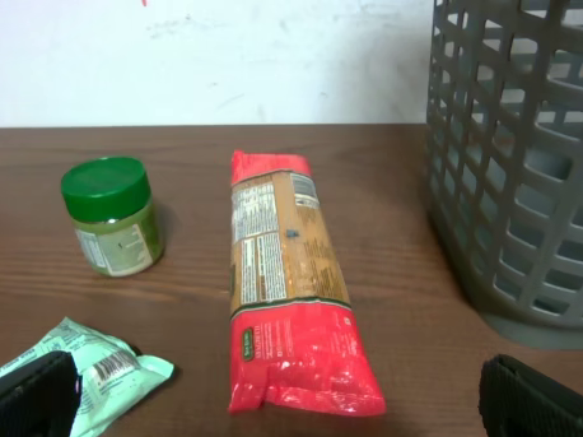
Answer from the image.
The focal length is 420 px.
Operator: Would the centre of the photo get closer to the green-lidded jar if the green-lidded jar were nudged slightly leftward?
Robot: no
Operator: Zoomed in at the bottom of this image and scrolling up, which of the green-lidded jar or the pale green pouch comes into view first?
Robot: the pale green pouch
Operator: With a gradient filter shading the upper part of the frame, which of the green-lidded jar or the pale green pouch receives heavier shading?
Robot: the green-lidded jar
